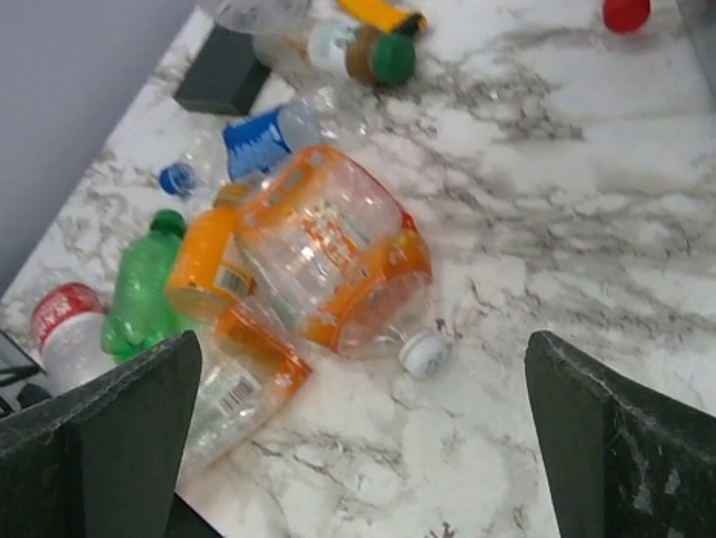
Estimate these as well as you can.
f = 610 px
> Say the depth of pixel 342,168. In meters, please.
0.462 meters
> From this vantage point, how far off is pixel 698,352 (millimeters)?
340 millimeters
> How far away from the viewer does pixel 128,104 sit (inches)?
31.1 inches
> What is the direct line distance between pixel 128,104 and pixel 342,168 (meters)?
0.455 meters
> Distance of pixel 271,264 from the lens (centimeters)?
45.8 centimeters
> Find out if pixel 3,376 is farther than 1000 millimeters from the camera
nope
